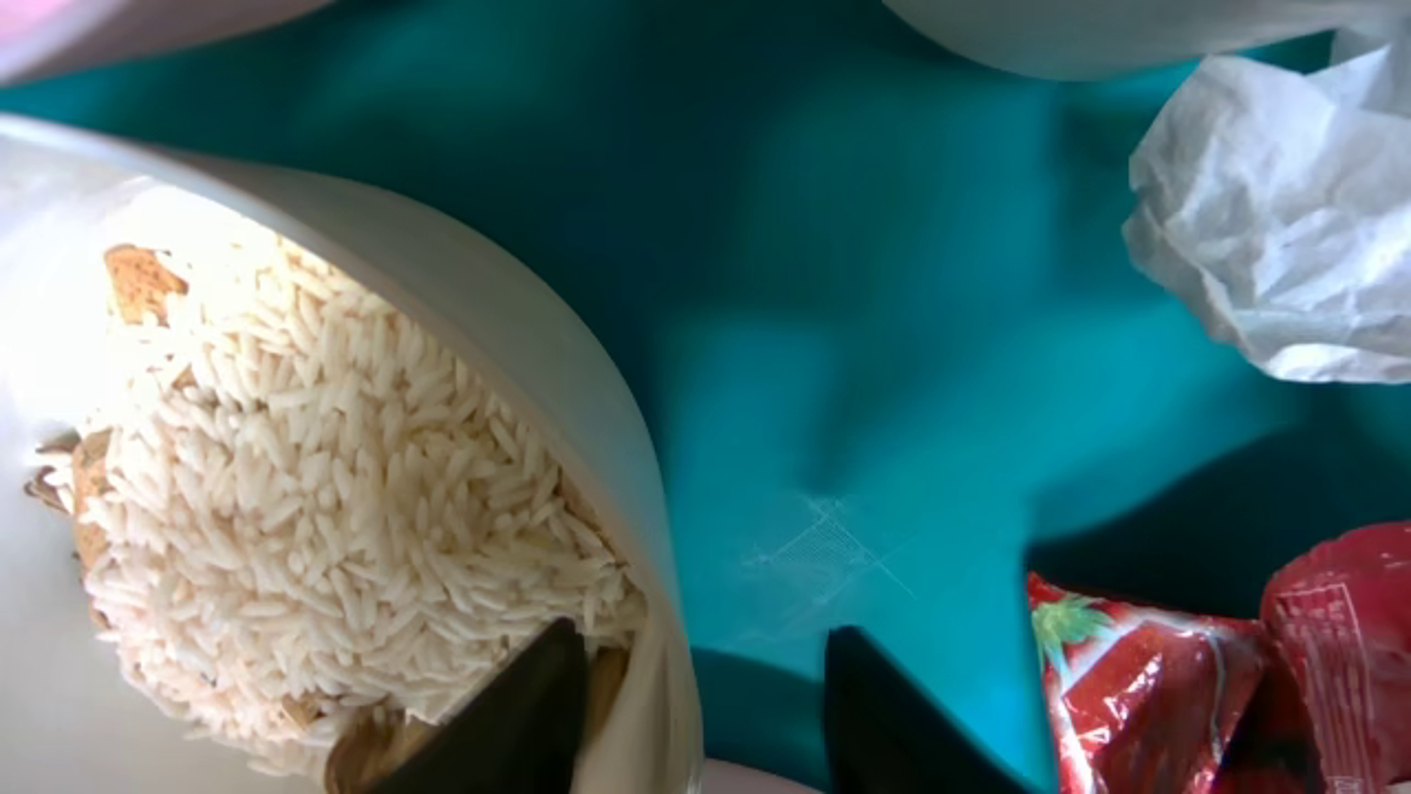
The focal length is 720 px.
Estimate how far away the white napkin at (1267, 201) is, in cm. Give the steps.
Physical size ≈ 2.9 cm
Edge pixels: (1267, 65), (1267, 371)
Size in the image = 371 - 65 = 306 px
Depth = focal length × physical size / size in the image = 720 × 2.9 / 306 = 6.8 cm
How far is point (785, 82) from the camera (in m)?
0.09
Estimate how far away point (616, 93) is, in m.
0.09
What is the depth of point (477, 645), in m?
0.10
